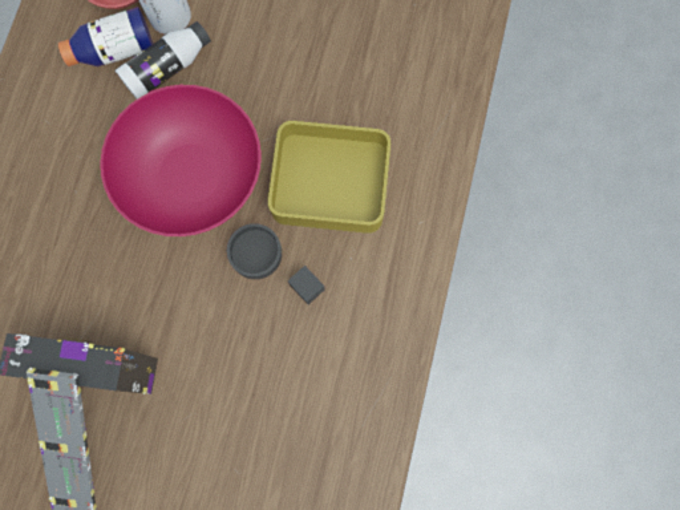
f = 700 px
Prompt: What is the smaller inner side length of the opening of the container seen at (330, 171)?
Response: 0.111 m

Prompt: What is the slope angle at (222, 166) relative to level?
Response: 6 degrees

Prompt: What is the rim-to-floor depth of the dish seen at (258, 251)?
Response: 0.016 m

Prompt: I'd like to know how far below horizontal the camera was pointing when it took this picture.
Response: 77 degrees

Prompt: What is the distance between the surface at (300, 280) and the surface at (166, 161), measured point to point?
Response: 0.230 m

